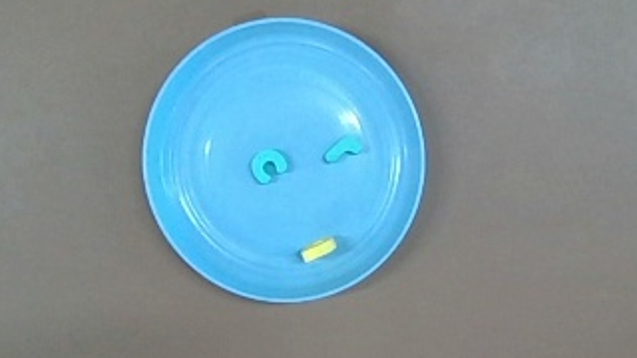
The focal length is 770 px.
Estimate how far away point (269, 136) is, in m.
0.55
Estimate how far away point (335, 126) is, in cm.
55.3
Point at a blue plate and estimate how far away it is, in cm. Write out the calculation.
Position in the image: (289, 96)
Opposite edges: (284, 18), (284, 301)
Span in pixels = 301 − 18 = 283 px
True span ≈ 19.8 cm
Distance from the camera = focal length × true span ÷ span in pixels = 770 × 19.8 ÷ 283 = 53.9 cm
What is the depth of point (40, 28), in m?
0.55
